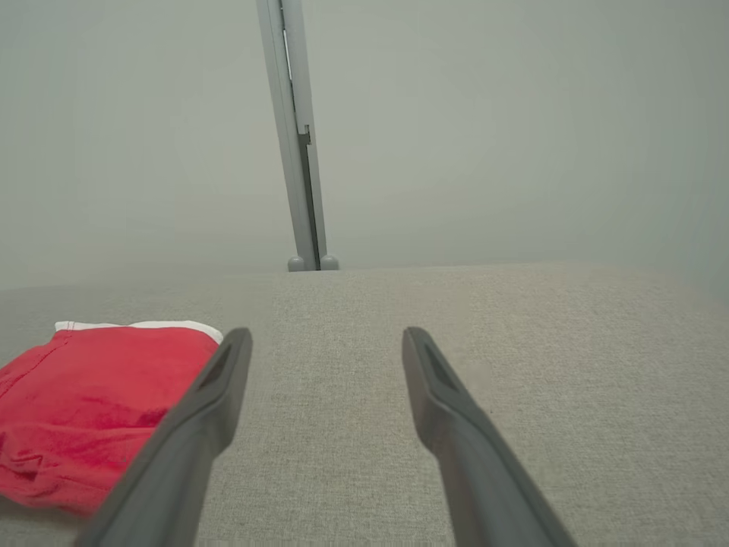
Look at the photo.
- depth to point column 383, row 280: 454 mm.
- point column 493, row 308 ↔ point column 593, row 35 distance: 517 mm.
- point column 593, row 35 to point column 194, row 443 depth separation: 562 mm.
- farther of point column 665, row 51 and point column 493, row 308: Point column 665, row 51.
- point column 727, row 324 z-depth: 364 mm.
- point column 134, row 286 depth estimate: 480 mm.
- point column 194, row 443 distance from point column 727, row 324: 469 mm.
